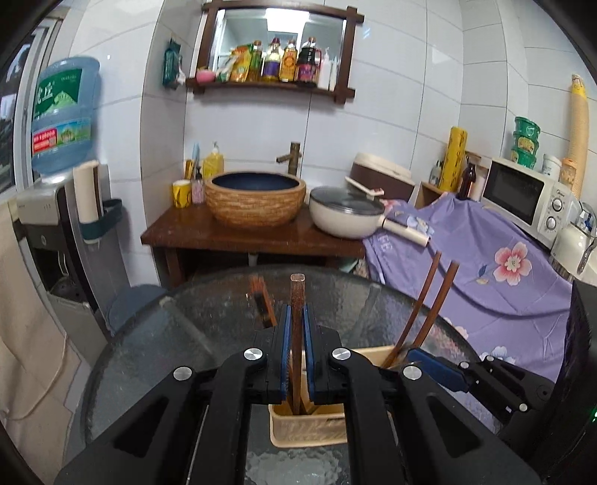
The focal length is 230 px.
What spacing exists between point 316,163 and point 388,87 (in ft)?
1.875

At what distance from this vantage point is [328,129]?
0.978m

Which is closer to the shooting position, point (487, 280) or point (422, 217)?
point (487, 280)

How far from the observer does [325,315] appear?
1.548 feet

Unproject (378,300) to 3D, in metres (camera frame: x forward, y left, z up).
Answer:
(0.534, -0.199, -0.122)

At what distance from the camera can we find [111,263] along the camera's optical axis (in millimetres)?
671

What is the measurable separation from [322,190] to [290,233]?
218 millimetres

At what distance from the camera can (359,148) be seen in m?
1.033

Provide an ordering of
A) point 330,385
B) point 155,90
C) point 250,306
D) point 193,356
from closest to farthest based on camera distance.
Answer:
point 330,385
point 193,356
point 250,306
point 155,90

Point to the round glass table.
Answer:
[179, 336]

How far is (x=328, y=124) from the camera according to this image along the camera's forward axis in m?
0.964

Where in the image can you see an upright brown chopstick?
[297,299]

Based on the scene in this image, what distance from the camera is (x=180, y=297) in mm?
454

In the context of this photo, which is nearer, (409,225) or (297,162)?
(409,225)

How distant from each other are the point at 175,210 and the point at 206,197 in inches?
9.27

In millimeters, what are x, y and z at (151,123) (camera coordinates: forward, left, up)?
(599, 525, 456)

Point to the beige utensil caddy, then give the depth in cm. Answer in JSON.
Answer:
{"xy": [310, 427], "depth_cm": 16.6}

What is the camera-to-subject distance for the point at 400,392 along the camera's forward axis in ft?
0.198

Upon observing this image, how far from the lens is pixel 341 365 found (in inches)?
2.82

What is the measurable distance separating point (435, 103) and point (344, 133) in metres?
0.604
